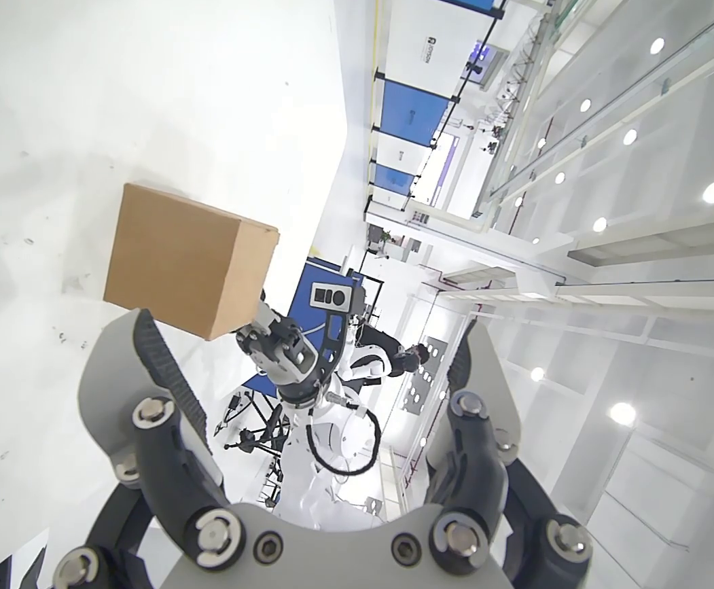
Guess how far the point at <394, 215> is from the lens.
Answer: 7209 millimeters.
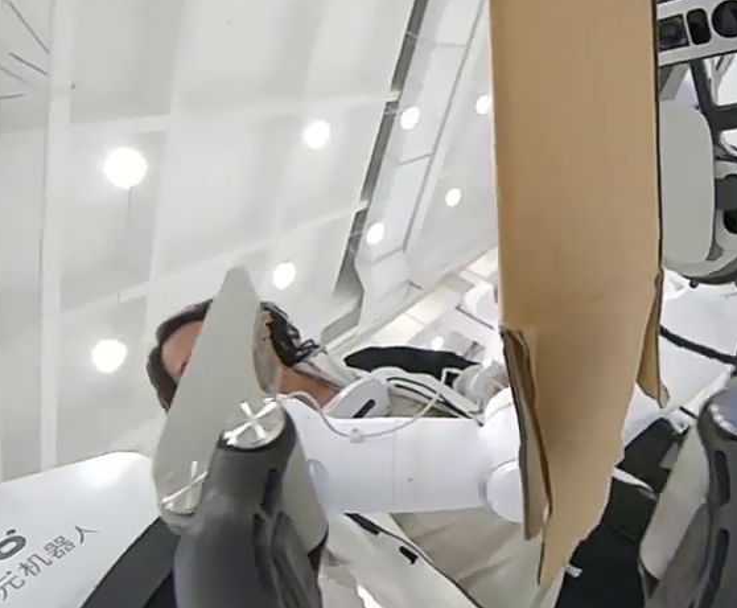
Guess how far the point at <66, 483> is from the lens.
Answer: 516 millimeters.
